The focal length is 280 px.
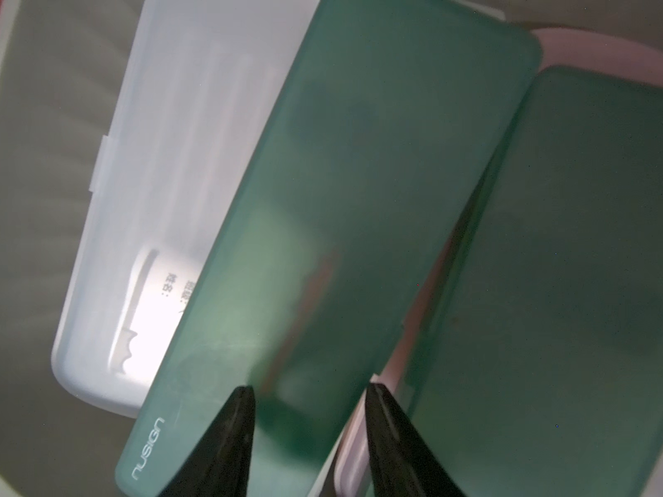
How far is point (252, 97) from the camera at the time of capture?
12.6cm

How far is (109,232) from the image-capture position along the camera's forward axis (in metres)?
0.129

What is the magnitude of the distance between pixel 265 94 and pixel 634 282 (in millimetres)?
148

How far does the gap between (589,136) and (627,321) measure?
0.177 ft

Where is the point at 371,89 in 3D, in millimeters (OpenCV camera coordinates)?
(13, -50, 95)

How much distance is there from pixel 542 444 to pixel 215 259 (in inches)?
4.78

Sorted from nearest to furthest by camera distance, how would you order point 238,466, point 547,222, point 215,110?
1. point 238,466
2. point 547,222
3. point 215,110

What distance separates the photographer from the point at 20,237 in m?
0.123

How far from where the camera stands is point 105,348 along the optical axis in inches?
5.21

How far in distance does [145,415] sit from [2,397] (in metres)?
0.081

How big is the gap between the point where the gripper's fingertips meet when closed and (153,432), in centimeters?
5.9

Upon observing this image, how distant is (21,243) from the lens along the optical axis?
124 mm

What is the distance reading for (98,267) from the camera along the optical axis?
0.129m

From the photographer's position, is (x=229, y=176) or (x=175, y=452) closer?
(x=175, y=452)

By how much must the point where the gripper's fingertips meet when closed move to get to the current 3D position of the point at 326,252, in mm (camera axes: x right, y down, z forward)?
(3, -49, 0)

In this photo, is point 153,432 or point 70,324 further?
point 70,324

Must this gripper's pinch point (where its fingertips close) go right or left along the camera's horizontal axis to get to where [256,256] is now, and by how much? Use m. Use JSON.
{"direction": "left", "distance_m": 0.022}

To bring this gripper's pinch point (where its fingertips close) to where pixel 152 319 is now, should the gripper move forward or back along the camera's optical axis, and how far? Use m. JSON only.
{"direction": "forward", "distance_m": 0.035}

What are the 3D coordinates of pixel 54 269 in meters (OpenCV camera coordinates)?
(-0.138, 0.009, 0.131)

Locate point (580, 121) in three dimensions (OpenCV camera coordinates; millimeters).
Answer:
(77, -37, 91)

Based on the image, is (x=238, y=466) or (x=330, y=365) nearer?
(x=238, y=466)

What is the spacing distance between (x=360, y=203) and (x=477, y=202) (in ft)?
0.128

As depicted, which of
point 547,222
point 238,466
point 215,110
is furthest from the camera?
point 215,110

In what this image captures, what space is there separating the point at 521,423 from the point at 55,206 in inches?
8.26

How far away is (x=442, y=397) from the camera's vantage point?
0.095 metres

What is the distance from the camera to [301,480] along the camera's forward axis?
0.094 meters

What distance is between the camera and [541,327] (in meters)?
0.092
